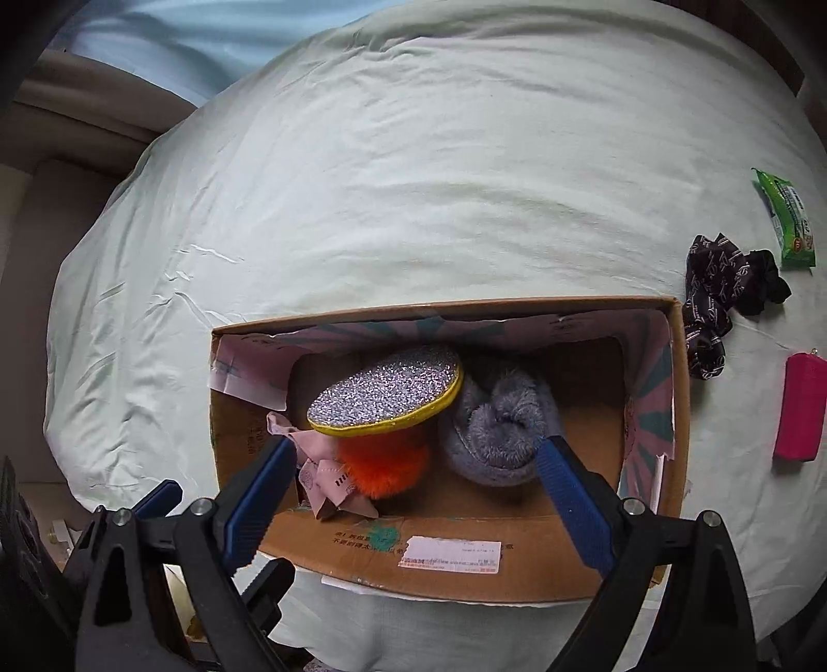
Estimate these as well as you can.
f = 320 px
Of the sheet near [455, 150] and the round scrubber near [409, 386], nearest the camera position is the round scrubber.
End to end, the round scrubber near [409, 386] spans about 9.1 centimeters.
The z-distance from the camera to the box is 13.4 centimeters.
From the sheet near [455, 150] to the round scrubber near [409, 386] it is 21.7 centimeters.
